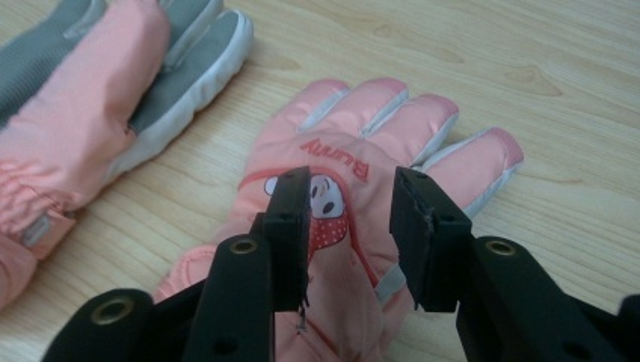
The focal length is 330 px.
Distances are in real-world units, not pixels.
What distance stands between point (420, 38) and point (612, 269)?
177 millimetres

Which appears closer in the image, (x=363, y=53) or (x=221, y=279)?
(x=221, y=279)

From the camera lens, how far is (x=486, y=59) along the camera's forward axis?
225 millimetres

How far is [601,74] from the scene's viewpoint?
226mm

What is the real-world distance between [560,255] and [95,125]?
9.05 inches

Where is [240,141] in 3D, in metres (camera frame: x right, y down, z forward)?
(-0.044, -0.022, 0.186)

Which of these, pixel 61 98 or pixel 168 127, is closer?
pixel 61 98

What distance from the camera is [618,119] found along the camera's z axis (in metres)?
0.209

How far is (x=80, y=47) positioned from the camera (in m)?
0.145

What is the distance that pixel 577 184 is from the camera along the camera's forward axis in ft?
0.615

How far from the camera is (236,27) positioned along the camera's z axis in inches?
7.11

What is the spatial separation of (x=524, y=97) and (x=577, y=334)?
20.6 centimetres

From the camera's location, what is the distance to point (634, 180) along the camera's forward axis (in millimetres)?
190

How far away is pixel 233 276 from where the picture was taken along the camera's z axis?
0.201 feet

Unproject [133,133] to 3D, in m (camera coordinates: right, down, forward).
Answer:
(-0.088, -0.022, 0.155)

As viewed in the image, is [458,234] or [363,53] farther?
[363,53]
